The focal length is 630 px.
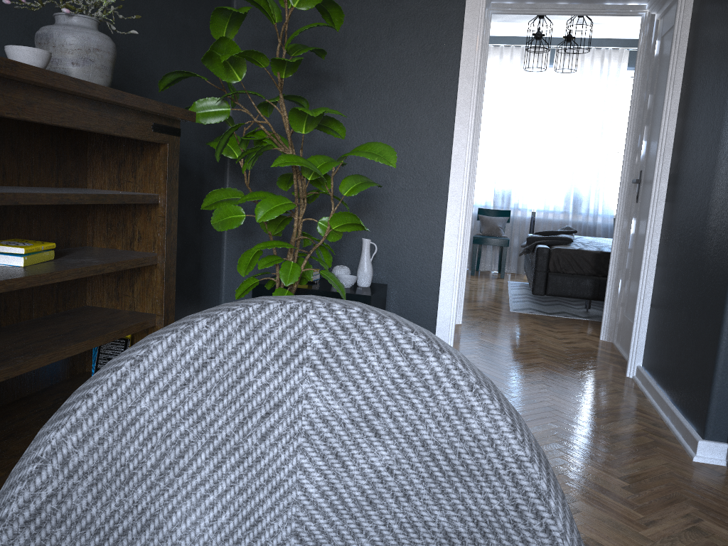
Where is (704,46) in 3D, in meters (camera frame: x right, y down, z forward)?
(1.57, -1.09, 2.90)

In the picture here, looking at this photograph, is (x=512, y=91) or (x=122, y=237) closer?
(x=122, y=237)

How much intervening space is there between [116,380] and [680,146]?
3239mm

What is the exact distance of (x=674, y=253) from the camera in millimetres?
3050

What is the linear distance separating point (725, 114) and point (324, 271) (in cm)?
174

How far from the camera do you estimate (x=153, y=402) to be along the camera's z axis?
55 cm

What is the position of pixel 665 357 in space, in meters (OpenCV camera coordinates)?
(1.44, 0.35, 3.01)

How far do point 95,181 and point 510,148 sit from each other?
20.3ft

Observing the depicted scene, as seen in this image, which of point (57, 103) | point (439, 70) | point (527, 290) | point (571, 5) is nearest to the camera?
point (57, 103)

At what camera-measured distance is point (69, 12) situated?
1954 millimetres

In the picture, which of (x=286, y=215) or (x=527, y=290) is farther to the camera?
(x=527, y=290)

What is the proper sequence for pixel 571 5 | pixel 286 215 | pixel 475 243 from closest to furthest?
pixel 286 215 → pixel 571 5 → pixel 475 243

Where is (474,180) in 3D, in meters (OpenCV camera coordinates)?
(0.78, -0.72, 4.47)

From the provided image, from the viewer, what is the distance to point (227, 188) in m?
2.90

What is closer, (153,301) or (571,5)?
(153,301)

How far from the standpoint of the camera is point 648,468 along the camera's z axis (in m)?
2.28

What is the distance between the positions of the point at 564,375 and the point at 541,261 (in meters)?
1.94

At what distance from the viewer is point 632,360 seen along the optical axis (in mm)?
3475

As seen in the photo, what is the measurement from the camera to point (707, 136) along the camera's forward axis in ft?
8.97

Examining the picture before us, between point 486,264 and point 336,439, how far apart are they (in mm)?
7680

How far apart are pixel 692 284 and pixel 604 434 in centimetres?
76

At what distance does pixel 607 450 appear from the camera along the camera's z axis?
2.42 metres

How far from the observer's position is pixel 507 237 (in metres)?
7.68
